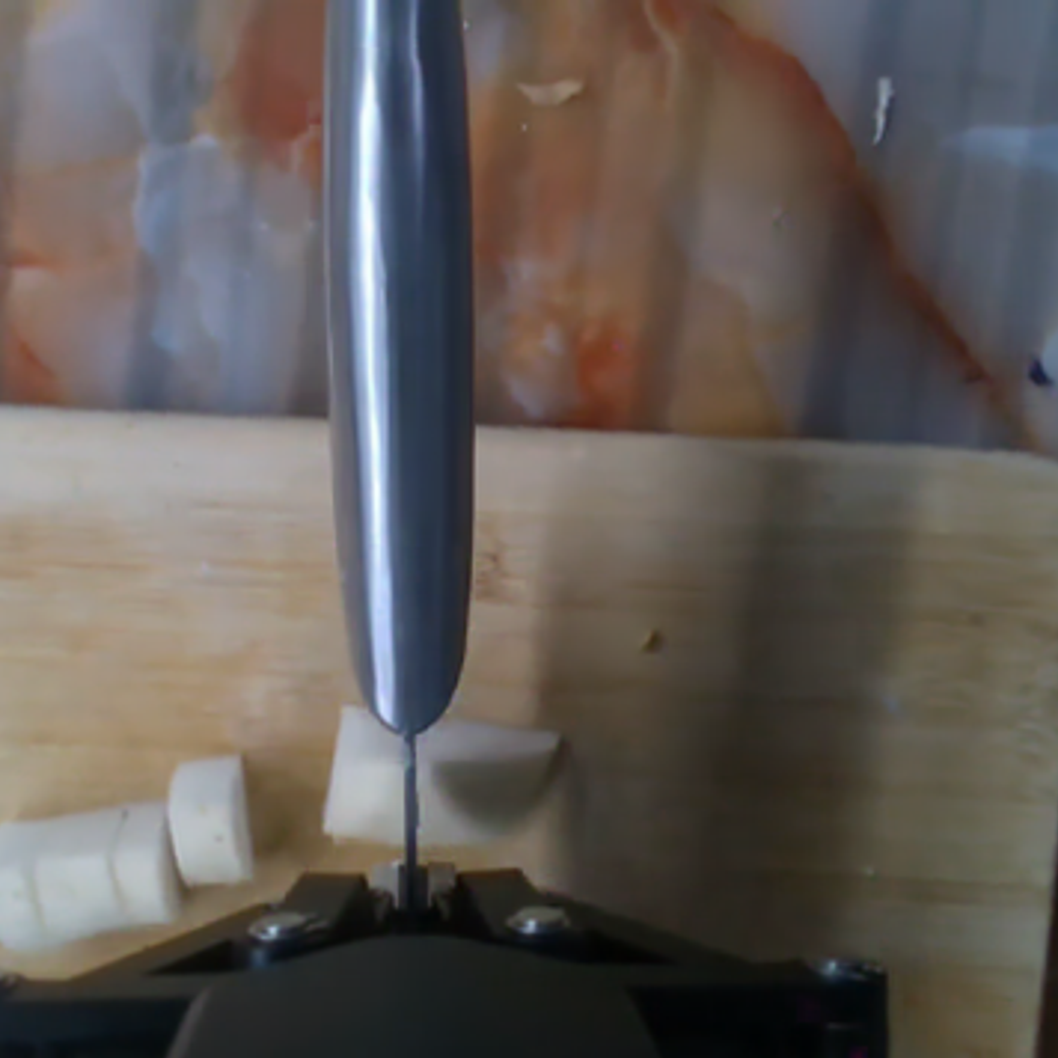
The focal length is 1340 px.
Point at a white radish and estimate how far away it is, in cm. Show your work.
Location: (206, 783)
Edge pixels: (201, 762), (216, 883)
Size in pixels = √((216 - 201)² + (883 - 762)²) = 122 px
True size ≈ 2.7 cm
Depth = focal length · true size / size in pixels = 1340 · 2.7 / 122 = 29.7 cm
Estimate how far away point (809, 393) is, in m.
0.31
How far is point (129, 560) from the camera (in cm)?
30.7
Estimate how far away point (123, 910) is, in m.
0.29
